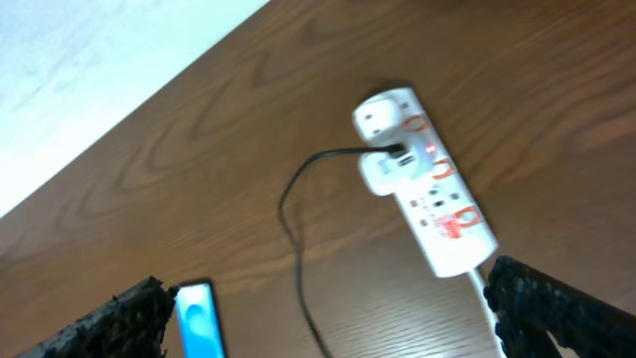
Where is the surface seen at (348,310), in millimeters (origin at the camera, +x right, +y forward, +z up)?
(41, 393, -163)

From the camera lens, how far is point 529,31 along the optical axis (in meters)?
0.323

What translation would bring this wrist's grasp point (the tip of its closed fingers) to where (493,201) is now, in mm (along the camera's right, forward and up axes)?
(185, 238, 10)

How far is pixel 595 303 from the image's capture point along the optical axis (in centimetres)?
6.7

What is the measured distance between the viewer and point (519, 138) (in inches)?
12.79

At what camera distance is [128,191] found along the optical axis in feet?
1.833

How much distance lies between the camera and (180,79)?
0.515m

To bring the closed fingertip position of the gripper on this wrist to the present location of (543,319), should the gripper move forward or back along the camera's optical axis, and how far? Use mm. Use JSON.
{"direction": "back", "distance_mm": 24}

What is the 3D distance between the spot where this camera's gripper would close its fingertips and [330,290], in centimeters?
32.7

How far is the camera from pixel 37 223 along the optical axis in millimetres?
673

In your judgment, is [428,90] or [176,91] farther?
[176,91]

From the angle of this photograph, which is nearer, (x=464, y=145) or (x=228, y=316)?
(x=464, y=145)

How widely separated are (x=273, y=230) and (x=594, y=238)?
347mm

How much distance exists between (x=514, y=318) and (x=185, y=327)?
517mm

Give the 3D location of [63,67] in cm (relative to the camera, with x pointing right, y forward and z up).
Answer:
(-32.7, 41.4, 14.3)

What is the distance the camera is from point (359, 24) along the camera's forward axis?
39.6 cm

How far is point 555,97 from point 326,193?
26.0 centimetres

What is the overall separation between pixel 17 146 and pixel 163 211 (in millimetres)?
264

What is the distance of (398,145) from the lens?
12.20 inches

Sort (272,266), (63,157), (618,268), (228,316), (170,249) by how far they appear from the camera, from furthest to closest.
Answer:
(63,157)
(170,249)
(228,316)
(272,266)
(618,268)

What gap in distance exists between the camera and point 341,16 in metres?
0.406

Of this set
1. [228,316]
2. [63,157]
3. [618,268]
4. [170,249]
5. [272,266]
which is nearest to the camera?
[618,268]

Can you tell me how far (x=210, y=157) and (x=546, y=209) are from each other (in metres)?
0.426

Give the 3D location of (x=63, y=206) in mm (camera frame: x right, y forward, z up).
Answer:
(-502, 636, -58)

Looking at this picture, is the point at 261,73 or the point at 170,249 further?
the point at 170,249

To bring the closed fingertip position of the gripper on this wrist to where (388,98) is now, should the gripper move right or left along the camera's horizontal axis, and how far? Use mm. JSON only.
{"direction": "right", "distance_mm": 79}

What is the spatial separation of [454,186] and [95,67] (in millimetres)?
481
